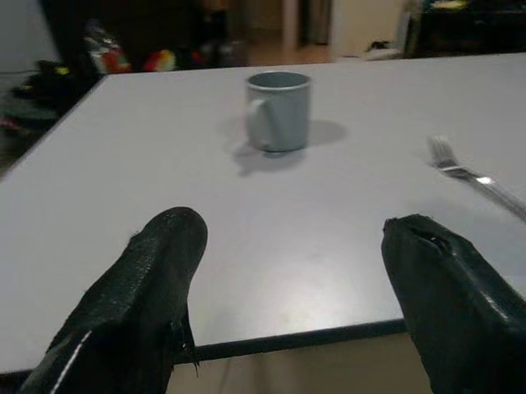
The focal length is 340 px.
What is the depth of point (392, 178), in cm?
35.4
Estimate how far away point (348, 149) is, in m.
0.411
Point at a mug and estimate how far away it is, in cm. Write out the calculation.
Location: (279, 111)
Endpoints: (246, 112), (309, 112)
Size in pixels = 309 - 246 = 63 px
Actual size ~ 7.5 cm
Depth = focal length * actual size / size in pixels = 340 * 7.5 / 63 = 40.5 cm
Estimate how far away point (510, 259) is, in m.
0.255
